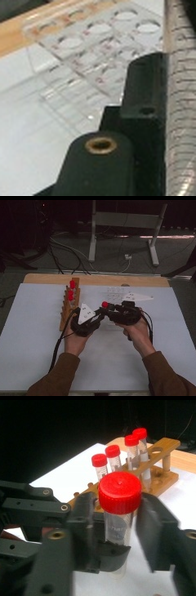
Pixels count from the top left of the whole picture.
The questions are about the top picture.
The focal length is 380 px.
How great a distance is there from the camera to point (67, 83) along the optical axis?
0.339 meters

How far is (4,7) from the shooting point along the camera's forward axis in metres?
1.799

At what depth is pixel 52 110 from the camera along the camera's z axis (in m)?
0.317

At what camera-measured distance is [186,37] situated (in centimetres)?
7.3

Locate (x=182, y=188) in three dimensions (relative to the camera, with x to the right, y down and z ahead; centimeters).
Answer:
(2.2, 2.3, 9.8)

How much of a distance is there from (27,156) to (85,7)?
11.6 centimetres

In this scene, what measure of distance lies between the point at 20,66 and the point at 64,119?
0.297ft

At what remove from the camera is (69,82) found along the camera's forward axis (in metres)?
0.340

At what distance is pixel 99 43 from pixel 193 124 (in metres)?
0.176

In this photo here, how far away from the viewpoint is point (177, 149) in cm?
9.3

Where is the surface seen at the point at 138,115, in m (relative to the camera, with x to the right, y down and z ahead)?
(0.008, 0.003, 0.074)

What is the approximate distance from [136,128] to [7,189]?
0.208 m

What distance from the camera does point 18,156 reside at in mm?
286

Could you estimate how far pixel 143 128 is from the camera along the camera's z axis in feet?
0.241
